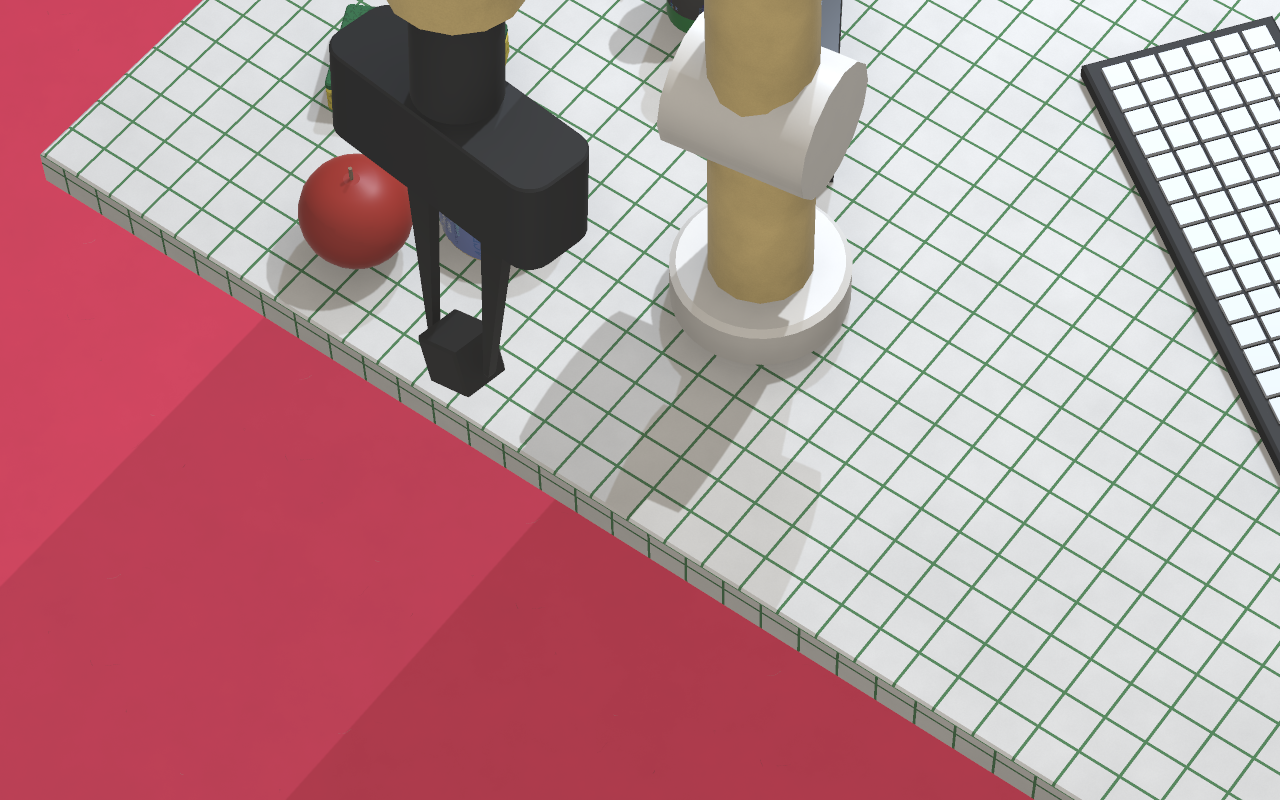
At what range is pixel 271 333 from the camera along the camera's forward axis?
10.804 feet

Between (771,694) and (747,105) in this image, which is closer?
(747,105)

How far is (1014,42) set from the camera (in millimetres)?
2324

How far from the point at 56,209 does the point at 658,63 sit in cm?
119.4

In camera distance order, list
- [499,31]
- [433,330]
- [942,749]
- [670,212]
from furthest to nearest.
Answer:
1. [942,749]
2. [670,212]
3. [433,330]
4. [499,31]

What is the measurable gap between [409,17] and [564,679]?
157.4 cm

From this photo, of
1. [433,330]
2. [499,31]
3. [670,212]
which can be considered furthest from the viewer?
[670,212]

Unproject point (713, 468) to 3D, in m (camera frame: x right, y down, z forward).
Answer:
(0.043, 0.040, 2.146)

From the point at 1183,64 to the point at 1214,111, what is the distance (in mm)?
41

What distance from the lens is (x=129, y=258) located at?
3.34 metres

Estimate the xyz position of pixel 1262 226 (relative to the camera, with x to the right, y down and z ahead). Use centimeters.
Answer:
(38.0, -10.6, 221.7)

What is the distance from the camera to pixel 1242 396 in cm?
216.1

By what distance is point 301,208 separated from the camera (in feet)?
7.22

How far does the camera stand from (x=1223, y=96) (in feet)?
7.46

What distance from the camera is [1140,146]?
2.25m

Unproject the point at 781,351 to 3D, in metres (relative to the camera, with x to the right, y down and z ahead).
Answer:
(0.085, -0.029, 2.173)

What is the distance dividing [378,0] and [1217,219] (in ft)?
1.83

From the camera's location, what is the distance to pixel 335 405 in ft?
10.65

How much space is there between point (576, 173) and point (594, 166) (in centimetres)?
66.3

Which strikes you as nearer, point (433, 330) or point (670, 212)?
point (433, 330)

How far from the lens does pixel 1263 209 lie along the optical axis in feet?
7.30

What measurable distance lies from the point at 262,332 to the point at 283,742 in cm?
42.5
